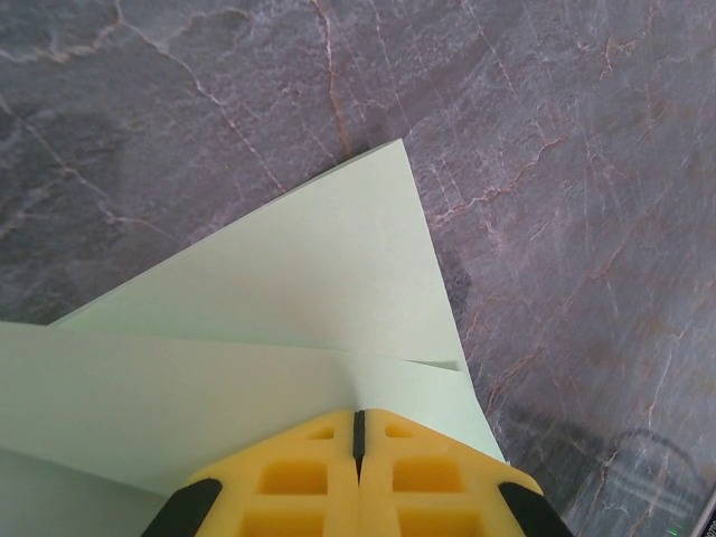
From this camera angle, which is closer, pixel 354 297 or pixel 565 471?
pixel 354 297

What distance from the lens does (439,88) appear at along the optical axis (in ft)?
0.32

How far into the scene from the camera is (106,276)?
0.207 feet

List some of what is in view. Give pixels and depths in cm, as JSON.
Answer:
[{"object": "table", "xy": [559, 168], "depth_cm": 13.1}]

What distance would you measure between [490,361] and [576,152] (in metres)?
0.07

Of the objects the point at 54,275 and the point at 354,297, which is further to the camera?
the point at 354,297

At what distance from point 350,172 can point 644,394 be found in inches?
7.69

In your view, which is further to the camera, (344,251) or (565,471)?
(565,471)

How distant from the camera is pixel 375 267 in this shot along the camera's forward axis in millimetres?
91

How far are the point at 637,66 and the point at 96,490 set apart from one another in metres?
0.19

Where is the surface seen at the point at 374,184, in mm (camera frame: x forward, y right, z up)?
(88, 4, 17)

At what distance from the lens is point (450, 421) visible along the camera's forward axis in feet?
0.37

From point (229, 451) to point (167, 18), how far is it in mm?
70

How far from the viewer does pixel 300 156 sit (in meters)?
0.08

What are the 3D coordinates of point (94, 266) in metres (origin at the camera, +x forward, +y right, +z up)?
(0.062, -0.037, 0.000)

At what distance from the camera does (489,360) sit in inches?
4.83

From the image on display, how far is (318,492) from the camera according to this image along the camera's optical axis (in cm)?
7.2

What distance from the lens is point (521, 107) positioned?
116mm
